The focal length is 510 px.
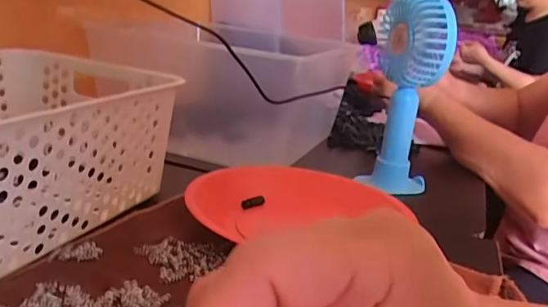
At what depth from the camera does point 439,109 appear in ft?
2.531

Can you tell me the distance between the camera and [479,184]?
681 mm

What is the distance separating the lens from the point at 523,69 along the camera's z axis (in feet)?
7.391

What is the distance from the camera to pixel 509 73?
7.336 feet

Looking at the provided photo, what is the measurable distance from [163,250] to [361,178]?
30.4 cm

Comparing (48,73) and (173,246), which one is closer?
(173,246)

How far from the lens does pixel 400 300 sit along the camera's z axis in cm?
14.0

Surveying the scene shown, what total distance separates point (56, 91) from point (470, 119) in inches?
22.61

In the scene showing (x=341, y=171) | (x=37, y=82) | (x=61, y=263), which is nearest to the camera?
(x=61, y=263)

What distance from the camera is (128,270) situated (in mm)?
358

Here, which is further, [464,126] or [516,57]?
[516,57]

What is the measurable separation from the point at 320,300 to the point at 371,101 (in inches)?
36.53

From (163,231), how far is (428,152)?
0.529 meters

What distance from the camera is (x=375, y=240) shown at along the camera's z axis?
5.52 inches

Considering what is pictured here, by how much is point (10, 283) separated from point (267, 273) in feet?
0.863

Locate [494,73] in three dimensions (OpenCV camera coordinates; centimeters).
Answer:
(94.8, -34.3, 220.0)

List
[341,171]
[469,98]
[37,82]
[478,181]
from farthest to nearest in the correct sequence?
[469,98]
[341,171]
[478,181]
[37,82]

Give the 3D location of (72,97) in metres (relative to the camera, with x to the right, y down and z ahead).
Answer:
(-0.215, -0.060, 0.545)

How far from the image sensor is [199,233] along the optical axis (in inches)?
16.27

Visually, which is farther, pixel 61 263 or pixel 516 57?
pixel 516 57

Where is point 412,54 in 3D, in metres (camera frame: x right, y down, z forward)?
(0.150, -0.107, 0.553)

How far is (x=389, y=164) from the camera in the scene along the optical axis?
23.41 inches

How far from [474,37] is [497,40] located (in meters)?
0.164
